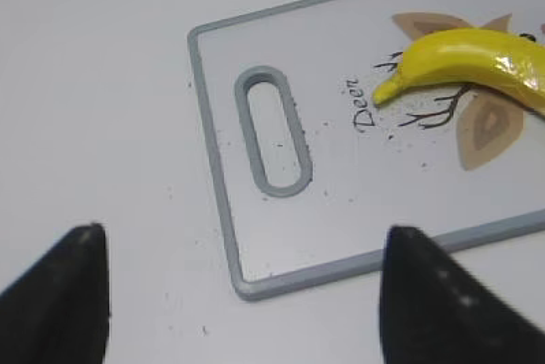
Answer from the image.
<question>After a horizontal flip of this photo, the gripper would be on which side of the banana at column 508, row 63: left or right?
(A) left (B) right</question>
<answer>(B) right</answer>
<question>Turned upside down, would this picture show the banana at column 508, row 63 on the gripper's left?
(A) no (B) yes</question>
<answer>(B) yes</answer>
